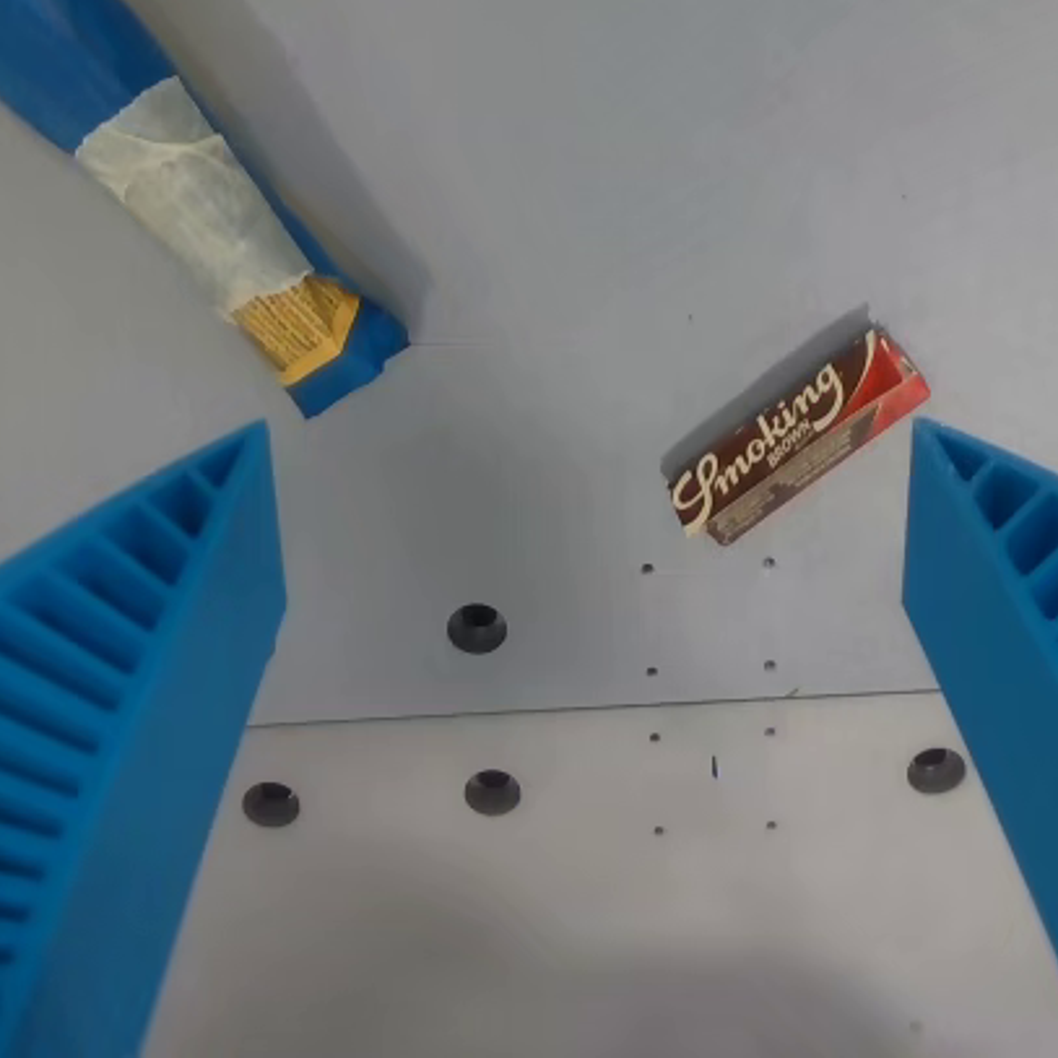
- Do you know how wide the small red-and-brown packet at (796,445) is? Tell me briefly.
- Something like 2.5cm.
- Sanity check: how long is the small red-and-brown packet at (796,445) really? Tell me briefly.
- Roughly 7.6cm at its longest.
- From this vantage point, how far off is the blue bag at (152,136)? Tell me briefly.
- The depth is 37.8cm.
- Length of the straight line joining the small red-and-brown packet at (796,445) and the grey table at (601,149)? Tell me briefly.
- About 9.5cm apart.
